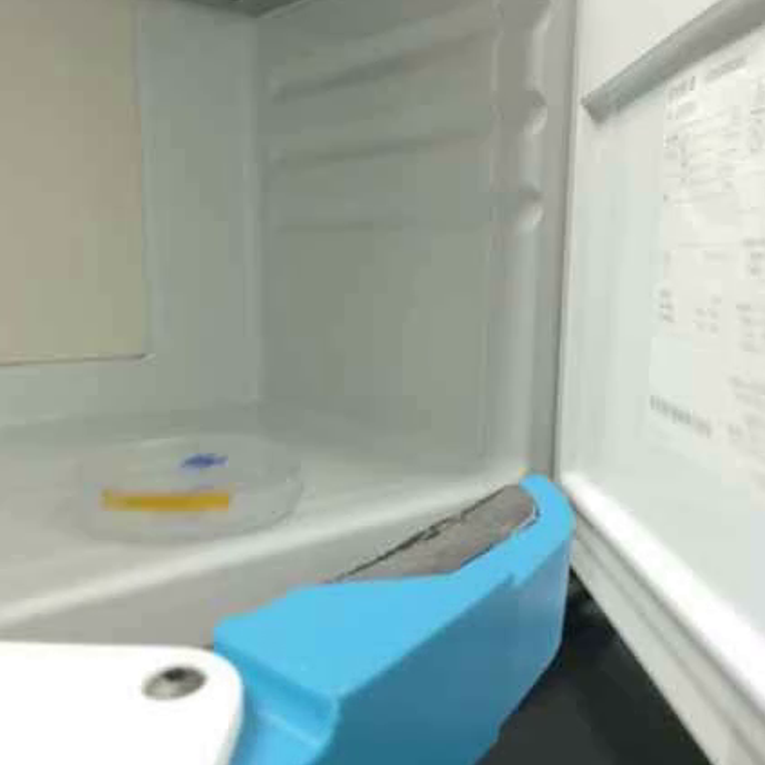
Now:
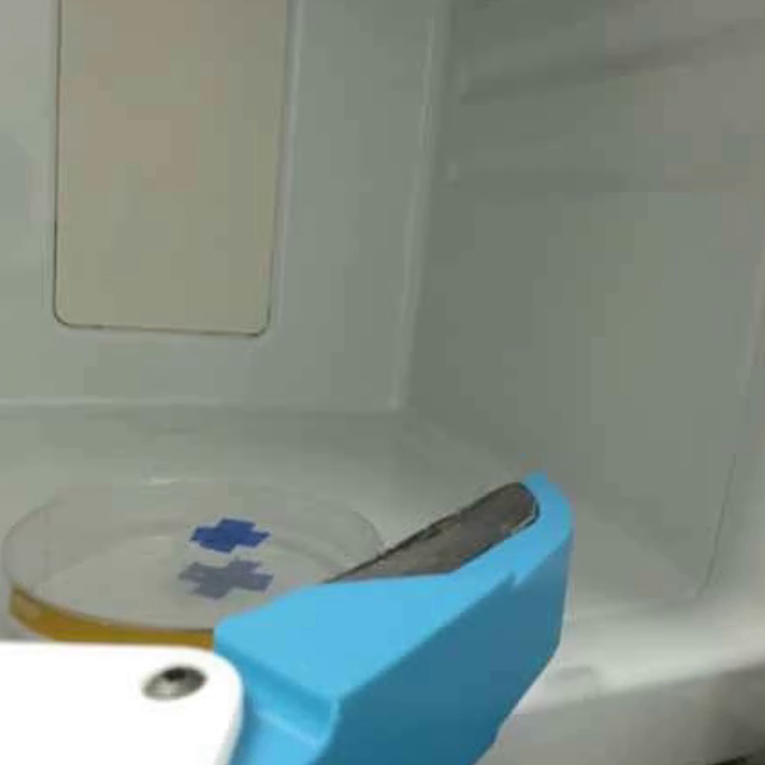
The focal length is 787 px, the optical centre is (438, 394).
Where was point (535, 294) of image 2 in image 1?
[353, 301]
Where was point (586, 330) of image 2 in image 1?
[391, 320]
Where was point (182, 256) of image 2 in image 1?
[77, 302]
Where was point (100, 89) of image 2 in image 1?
[1, 183]
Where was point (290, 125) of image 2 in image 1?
[149, 196]
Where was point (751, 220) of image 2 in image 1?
[475, 243]
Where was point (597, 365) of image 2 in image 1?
[401, 341]
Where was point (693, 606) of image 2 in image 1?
[475, 468]
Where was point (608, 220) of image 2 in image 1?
[394, 248]
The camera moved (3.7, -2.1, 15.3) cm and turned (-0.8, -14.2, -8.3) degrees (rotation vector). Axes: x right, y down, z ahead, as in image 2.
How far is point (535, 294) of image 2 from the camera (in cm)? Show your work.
Same point in image 1: (353, 301)
Lens distortion: small
With the camera's turn undone = (353, 301) rotated by (0.8, 14.2, 8.3) degrees = (564, 292)
Shift in x = 564 - 535 = 29 px
Pixels from centre = 564 - 438 = 126 px
Depth = (focal length * move right - pixels from centre * move ahead) / shift = (787 * 3.7 - 126 * 15.3) / 29 = (2911.9 - 1927.8) / 29 = 984.1 / 29 = 33.9 cm
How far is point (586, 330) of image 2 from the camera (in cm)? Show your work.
Same point in image 1: (391, 320)
Lens distortion: small
With the camera's turn undone = (391, 320) rotated by (0.8, 14.2, 8.3) degrees = (600, 316)
Shift in x = 600 - 586 = 14 px
Pixels from centre = 600 - 438 = 162 px
Depth = (focal length * move right - pixels from centre * move ahead) / shift = (787 * 3.7 - 162 * 15.3) / 14 = (2911.9 - 2478.6) / 14 = 433.3 / 14 = 30.9 cm
